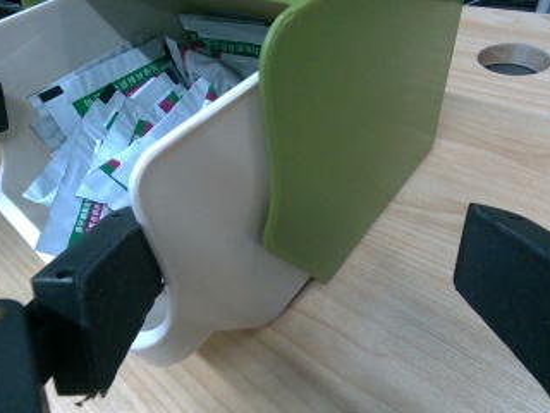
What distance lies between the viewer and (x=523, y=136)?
0.756ft

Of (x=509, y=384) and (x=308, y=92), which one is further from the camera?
(x=509, y=384)

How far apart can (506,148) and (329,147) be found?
159 mm

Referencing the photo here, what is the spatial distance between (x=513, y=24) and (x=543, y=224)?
226 millimetres

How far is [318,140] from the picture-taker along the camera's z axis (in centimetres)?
11.8

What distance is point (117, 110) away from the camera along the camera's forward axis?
0.591ft

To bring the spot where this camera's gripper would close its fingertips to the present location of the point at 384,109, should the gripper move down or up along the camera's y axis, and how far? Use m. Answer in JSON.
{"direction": "up", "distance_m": 0.045}

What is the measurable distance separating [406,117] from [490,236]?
10.2 cm

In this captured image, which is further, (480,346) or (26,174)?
(26,174)

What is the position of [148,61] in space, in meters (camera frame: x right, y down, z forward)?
(-0.065, -0.075, 0.192)

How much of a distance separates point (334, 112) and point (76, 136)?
0.413 ft

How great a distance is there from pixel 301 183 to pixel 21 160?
0.137 metres

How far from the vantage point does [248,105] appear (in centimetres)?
8.4

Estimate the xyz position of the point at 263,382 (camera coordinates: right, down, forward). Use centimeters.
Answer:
(-0.5, 7.4, 15.6)

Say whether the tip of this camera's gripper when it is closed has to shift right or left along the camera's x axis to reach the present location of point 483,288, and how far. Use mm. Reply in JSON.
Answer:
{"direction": "right", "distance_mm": 41}

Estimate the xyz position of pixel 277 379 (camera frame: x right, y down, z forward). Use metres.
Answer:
(0.001, 0.072, 0.156)

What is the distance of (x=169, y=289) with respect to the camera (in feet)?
0.309

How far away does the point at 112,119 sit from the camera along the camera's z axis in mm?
179

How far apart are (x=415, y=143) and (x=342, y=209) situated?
0.073 m

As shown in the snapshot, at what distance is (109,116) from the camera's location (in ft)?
0.590

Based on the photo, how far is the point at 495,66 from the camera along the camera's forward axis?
312mm

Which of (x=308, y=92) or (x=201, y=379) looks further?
(x=201, y=379)

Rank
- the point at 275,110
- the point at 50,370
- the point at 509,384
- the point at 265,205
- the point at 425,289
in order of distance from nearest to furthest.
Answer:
the point at 50,370 → the point at 275,110 → the point at 265,205 → the point at 509,384 → the point at 425,289

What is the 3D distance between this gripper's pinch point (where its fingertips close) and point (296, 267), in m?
0.051

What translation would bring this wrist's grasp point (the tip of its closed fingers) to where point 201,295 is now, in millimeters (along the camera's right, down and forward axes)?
(-28, 18, -8)

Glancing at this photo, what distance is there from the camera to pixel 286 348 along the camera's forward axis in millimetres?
165

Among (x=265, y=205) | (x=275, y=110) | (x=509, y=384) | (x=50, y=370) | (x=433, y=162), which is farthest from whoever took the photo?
(x=433, y=162)
